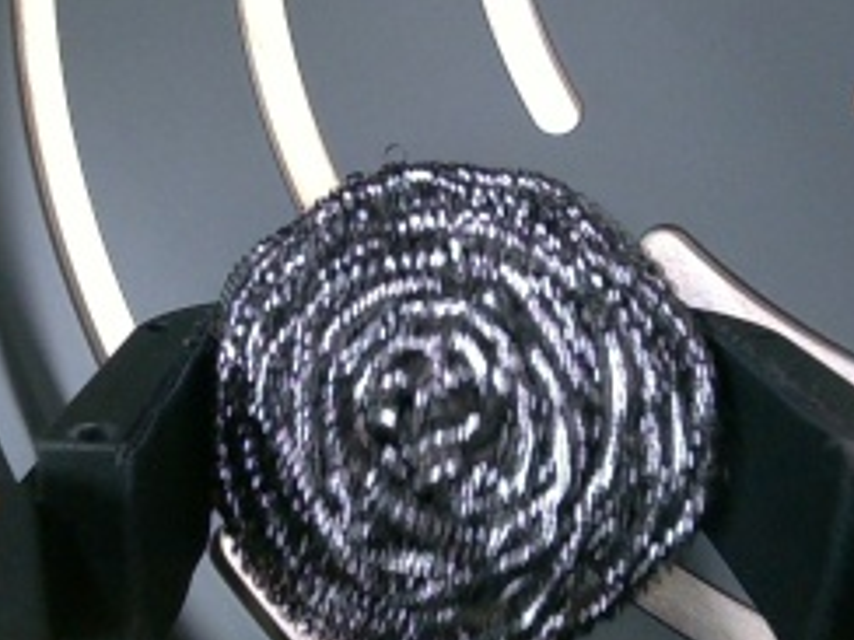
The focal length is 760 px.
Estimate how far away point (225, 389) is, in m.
0.08
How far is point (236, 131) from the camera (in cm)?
12.8
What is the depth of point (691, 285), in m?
0.12
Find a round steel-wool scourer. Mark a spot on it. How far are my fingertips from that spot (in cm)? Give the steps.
Where the fingertips would meet: pixel (433, 344), depth ≈ 11.2 cm
Round steel-wool scourer: pixel (470, 375), depth ≈ 6.7 cm
Ahead = object depth - fingertip depth = 6.7 - 11.2 = -4.5 cm
Right of the fingertips ≈ 0.0 cm
Down from the fingertips ≈ 0.0 cm
Distance = √(ahead² + right² + down²) = √((-4.5)² + 0.0² + 0.0²) = 4.5 cm
